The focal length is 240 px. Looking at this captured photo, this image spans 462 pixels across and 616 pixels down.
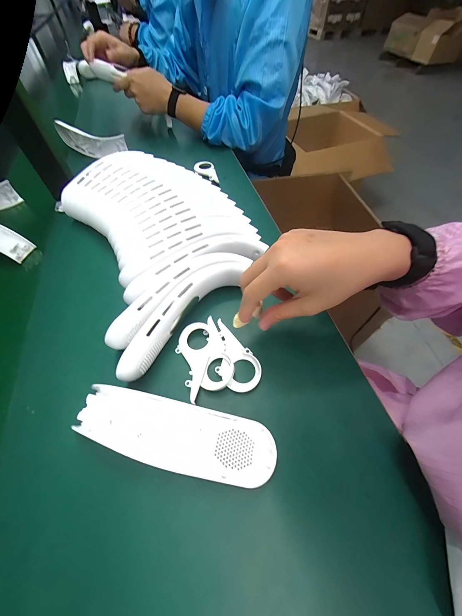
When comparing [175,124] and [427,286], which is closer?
[427,286]

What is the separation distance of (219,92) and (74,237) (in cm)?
55.7

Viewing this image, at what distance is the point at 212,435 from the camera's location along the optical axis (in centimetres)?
23.0

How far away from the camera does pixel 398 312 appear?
281 millimetres

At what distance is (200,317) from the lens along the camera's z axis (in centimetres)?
31.5

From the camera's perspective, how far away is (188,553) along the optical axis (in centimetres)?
36.5

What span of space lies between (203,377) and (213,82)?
0.790 m

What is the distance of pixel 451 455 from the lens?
0.560ft

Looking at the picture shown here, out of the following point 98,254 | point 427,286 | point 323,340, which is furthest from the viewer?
point 98,254

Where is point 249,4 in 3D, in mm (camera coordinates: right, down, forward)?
(36, -587, 465)

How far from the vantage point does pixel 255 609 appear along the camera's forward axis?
1.099 feet

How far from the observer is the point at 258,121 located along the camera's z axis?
55.6 centimetres

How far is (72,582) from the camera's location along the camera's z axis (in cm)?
28.9

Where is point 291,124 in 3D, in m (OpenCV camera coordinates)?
(0.325, -0.981, 1.283)

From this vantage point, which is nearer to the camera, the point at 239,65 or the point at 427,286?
the point at 427,286

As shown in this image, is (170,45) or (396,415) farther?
(170,45)

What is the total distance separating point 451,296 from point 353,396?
5.52 inches

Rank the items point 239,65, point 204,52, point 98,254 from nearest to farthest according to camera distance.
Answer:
point 98,254 → point 239,65 → point 204,52

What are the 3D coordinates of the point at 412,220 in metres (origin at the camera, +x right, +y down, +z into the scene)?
(1.562, -0.753, 2.068)

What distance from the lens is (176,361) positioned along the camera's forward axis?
284 mm

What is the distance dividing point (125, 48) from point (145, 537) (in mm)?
1043

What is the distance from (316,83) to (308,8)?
1.760 metres

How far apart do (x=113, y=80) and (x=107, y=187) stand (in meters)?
0.374
